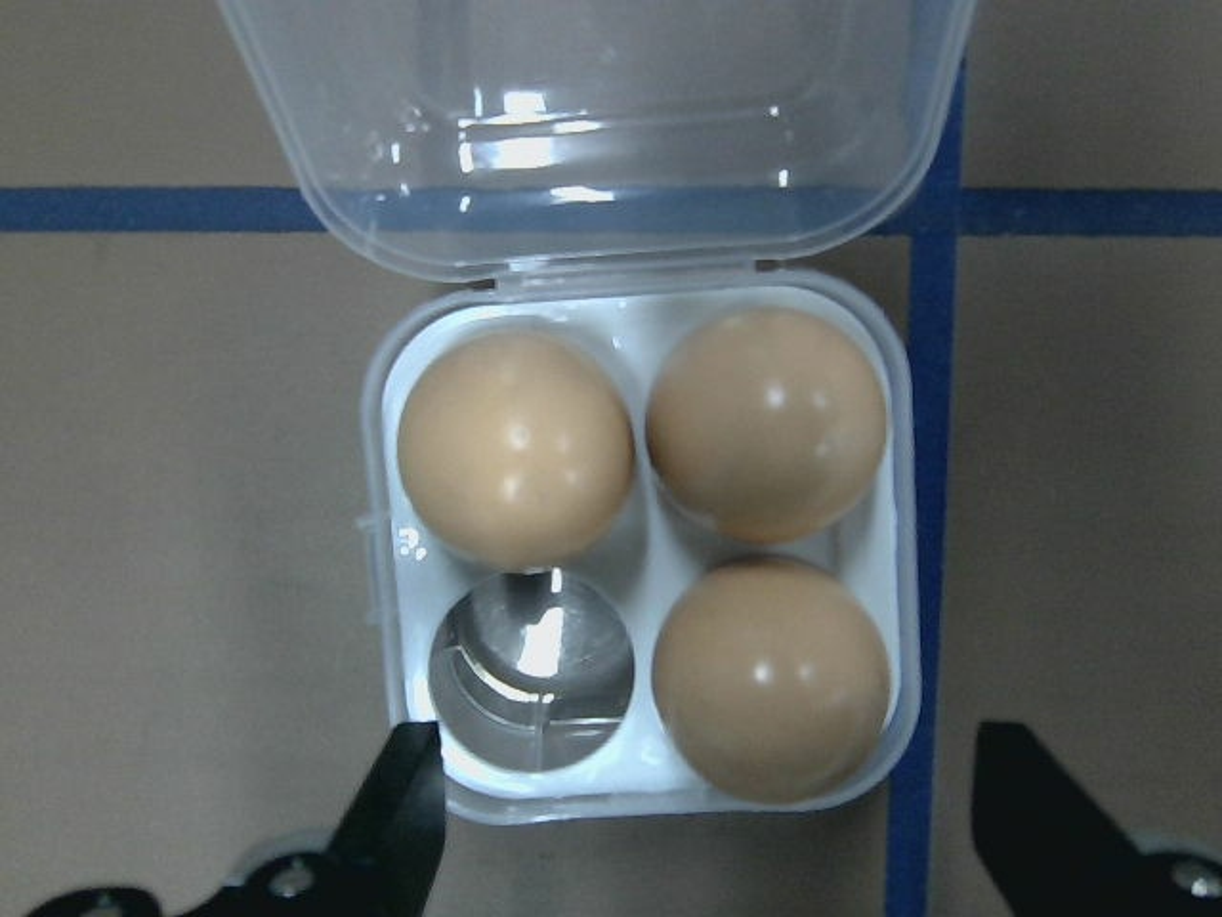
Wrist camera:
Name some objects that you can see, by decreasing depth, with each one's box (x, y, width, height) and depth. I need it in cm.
1. clear plastic egg container: [363, 271, 557, 552], 18.6 cm
2. brown egg: [653, 558, 237, 246], 14.3 cm
3. brown egg: [647, 308, 241, 236], 14.3 cm
4. brown egg: [399, 331, 235, 240], 14.2 cm

